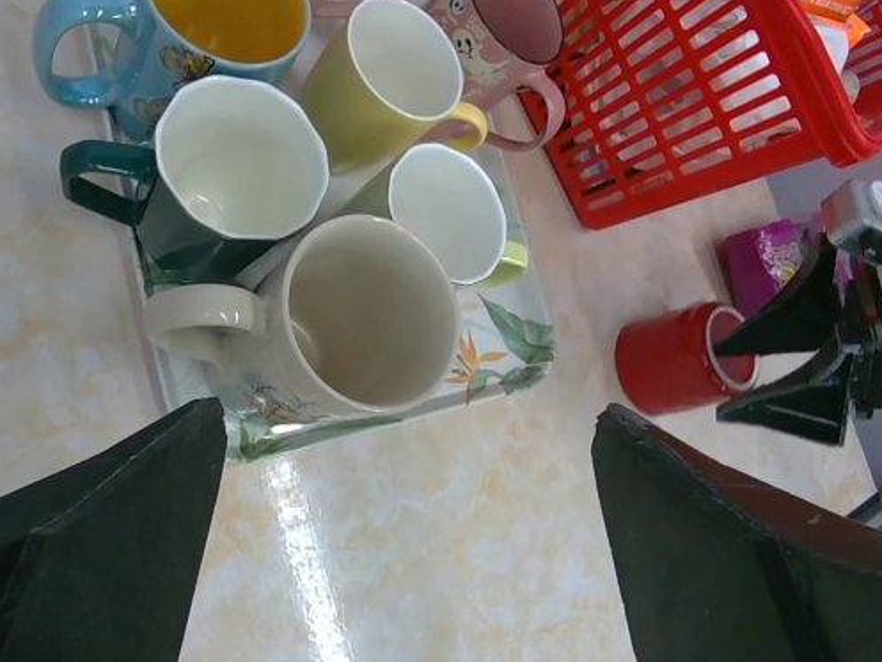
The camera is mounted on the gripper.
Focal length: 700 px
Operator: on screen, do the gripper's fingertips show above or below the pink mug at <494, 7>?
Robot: Below
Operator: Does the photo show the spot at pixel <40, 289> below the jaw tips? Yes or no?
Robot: No
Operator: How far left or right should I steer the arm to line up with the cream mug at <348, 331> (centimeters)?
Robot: 3.2 cm to the left
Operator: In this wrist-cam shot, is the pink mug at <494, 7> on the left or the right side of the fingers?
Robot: Right
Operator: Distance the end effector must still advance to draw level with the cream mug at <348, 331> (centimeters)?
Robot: 17.5 cm
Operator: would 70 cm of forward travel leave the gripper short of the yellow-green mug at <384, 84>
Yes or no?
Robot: No
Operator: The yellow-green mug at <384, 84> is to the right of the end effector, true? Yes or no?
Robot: No
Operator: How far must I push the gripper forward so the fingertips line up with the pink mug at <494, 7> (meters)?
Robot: 0.361 m
